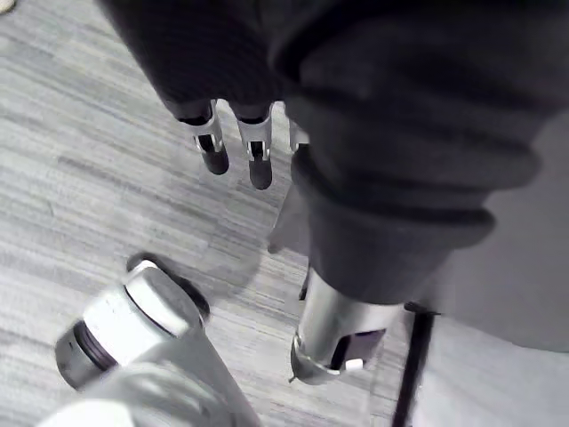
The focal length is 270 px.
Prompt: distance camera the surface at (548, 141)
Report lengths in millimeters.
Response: It's about 110 mm away.

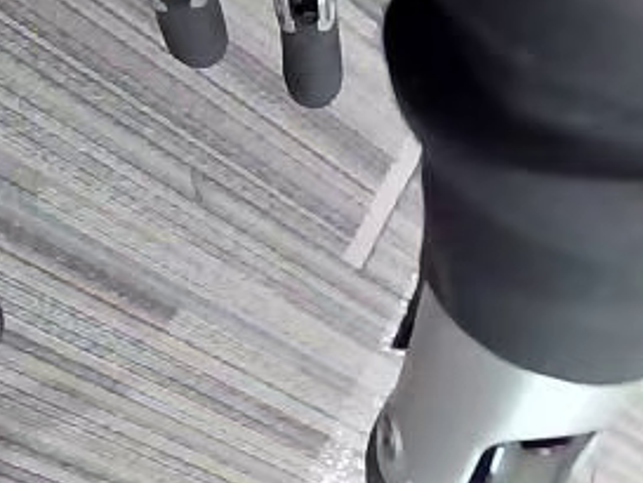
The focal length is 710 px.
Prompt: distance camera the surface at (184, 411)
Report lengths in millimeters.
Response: It's about 615 mm away.

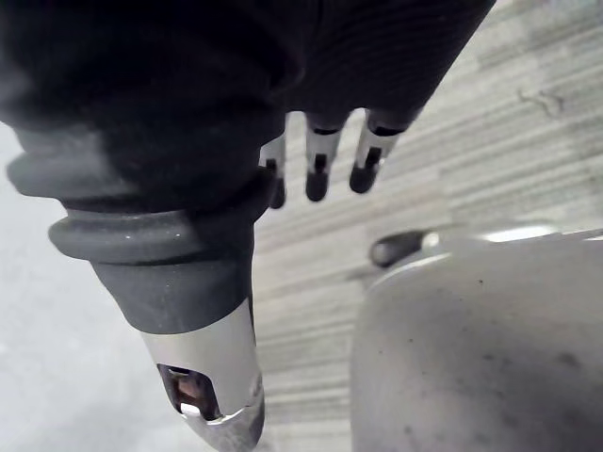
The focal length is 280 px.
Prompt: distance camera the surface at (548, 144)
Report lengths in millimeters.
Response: It's about 458 mm away.

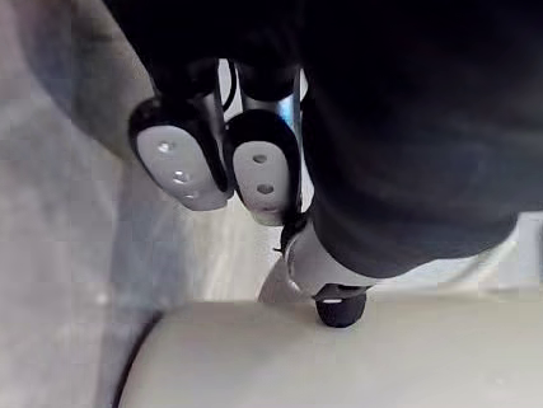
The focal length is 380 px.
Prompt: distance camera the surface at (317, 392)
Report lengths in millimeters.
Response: It's about 100 mm away.

